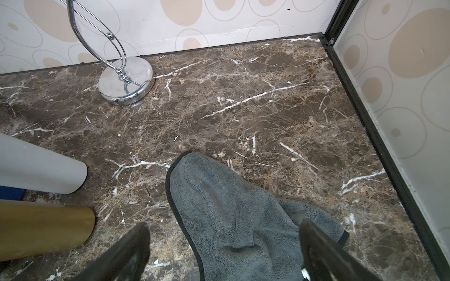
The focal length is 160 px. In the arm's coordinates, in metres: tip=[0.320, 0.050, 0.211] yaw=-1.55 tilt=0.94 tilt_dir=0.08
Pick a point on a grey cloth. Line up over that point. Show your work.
Grey cloth: at (219, 194)
Where the gripper would land: (233, 227)
Gap right in the picture ≈ -0.025 m
Gap up in the picture ≈ 0.049 m
Picture right, in the arm's axes = (cos(yaw), sin(yaw)) = (cos(-1.55), sin(-1.55)) = (0.021, -1.000)
Picture up, in the arm's axes = (-sin(yaw), cos(yaw)) = (1.000, 0.021)
Move = gap right × picture right + gap up × picture up = -0.025 × (0.021, -1.000) + 0.049 × (1.000, 0.021) = (0.048, 0.026) m
Target = tip + move = (0.320, 0.050) + (0.048, 0.026) = (0.368, 0.076) m
Length of the move = √(0.048² + 0.026²) = 0.055 m
Lined up to begin with (within 0.02 m)? 0.055 ≥ 0.02, so no
